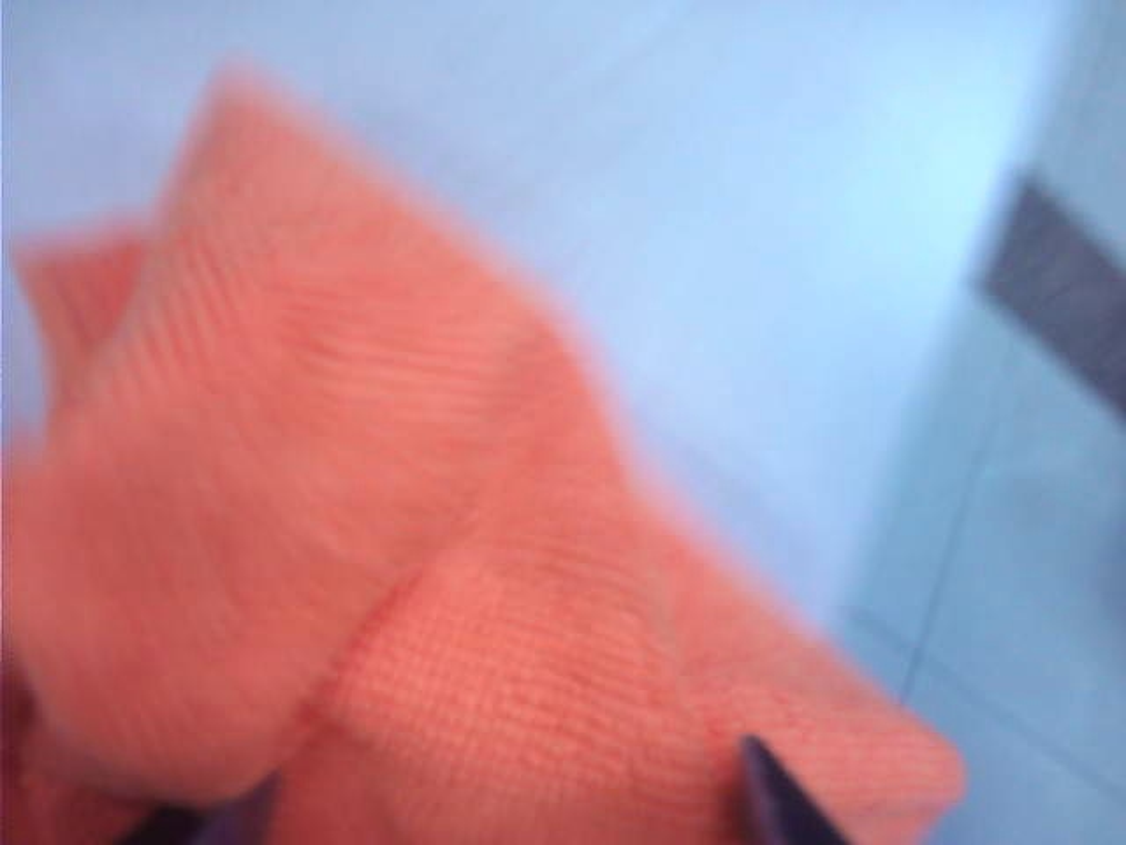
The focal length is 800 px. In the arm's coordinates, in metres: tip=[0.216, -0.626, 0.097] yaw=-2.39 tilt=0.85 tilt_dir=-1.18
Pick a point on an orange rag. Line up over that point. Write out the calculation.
Orange rag: pixel (442, 583)
Where the gripper would land: (495, 743)
Gap right in the picture ≈ -0.006 m
Gap up in the picture ≈ 0.018 m
Picture right, in the arm's axes = (cos(yaw), sin(yaw)) = (cos(-2.39), sin(-2.39)) = (-0.731, -0.683)
Picture up, in the arm's axes = (-sin(yaw), cos(yaw)) = (0.683, -0.731)
Move = gap right * picture right + gap up * picture up = -0.006 * (-0.731, -0.683) + 0.018 * (0.683, -0.731) = (0.017, -0.009) m
Target = tip + move = (0.216, -0.626) + (0.017, -0.009) = (0.233, -0.635) m
Distance to move = sqrt(0.017^2 + (-0.009)^2) = 0.019 m
Lined up before moving (within 0.02 m)? 0.019 < 0.02, so yes
